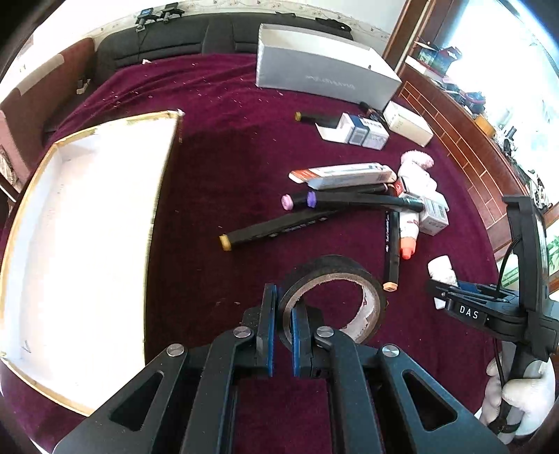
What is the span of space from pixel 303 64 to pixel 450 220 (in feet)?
1.218

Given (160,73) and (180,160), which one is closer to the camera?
(180,160)

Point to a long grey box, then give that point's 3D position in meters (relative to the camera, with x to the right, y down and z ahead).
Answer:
[324, 70], at (0.082, -0.306, 0.301)

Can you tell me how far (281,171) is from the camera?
244 mm

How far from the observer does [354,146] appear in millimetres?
302

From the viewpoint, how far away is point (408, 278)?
8.24 inches

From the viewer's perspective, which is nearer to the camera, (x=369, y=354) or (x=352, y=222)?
(x=369, y=354)

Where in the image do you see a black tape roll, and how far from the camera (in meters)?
(335, 297), 0.186 meters

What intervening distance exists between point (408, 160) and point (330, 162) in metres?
0.132

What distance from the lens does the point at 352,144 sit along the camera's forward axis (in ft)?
0.992

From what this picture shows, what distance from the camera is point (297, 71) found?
306 mm

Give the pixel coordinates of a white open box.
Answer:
(87, 251)

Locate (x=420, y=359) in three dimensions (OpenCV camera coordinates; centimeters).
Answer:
(15.1, 13.3, 16.6)

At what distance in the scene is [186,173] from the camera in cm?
22.0

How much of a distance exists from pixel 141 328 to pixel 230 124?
10.80 inches

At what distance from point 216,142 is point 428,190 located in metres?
0.300

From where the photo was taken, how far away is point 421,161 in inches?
10.46

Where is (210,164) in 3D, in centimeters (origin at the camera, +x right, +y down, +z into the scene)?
(-8.1, -8.4, 23.1)

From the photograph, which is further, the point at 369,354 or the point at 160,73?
the point at 160,73

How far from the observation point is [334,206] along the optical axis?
0.691 ft
